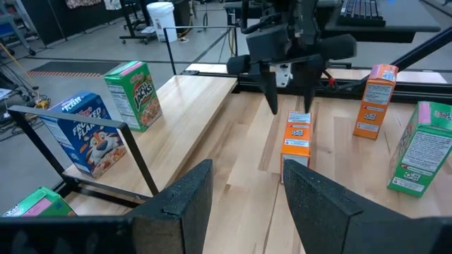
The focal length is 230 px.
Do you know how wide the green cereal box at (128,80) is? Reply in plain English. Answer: The width of the green cereal box at (128,80) is 7.9 centimeters.
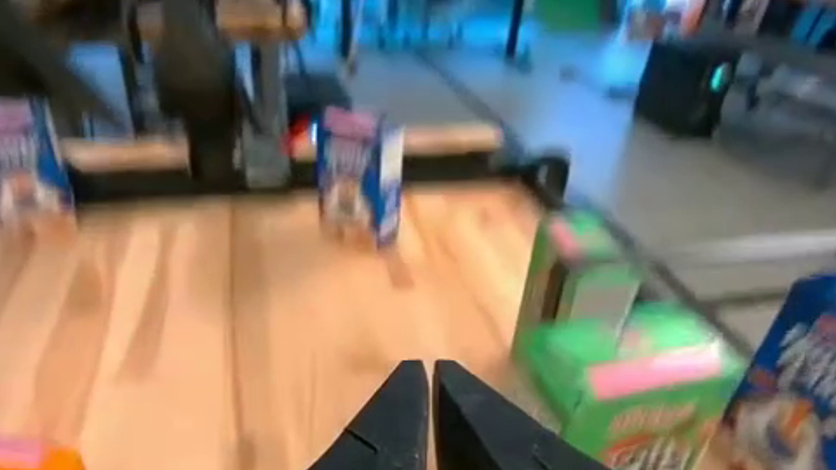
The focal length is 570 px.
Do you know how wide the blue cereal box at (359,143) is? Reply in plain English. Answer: The width of the blue cereal box at (359,143) is 7.9 centimeters.
